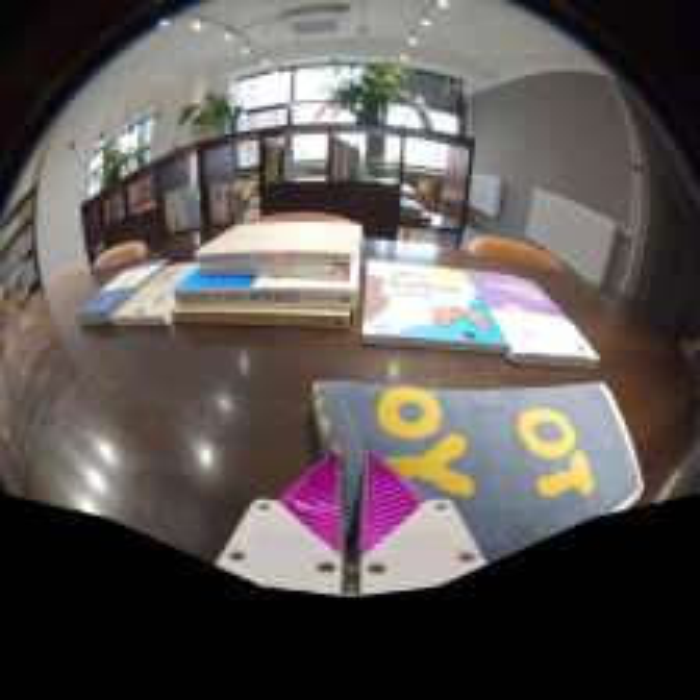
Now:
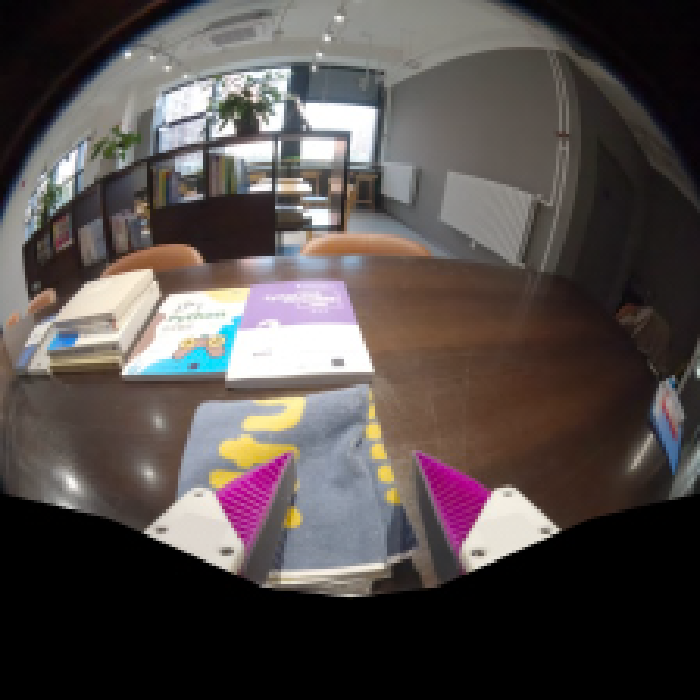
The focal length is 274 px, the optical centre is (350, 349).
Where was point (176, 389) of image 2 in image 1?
[454, 358]
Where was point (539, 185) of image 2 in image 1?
[619, 213]
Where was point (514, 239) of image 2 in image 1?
[597, 262]
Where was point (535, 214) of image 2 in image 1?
[616, 241]
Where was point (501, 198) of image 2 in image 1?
[586, 221]
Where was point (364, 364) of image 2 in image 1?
[593, 353]
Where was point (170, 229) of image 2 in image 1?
[283, 207]
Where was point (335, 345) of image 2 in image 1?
[570, 335]
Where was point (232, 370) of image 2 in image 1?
[513, 344]
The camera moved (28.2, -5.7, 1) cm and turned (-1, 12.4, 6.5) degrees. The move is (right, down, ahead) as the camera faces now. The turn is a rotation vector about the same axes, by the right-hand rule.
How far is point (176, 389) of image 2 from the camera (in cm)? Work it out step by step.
Same point in image 1: (454, 358)
Lens distortion: too large to triangulate
Estimated depth ≈ 30.6 cm
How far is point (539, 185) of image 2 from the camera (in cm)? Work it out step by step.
Same point in image 1: (619, 213)
Lens distortion: too large to triangulate
Estimated depth ≈ 149.5 cm
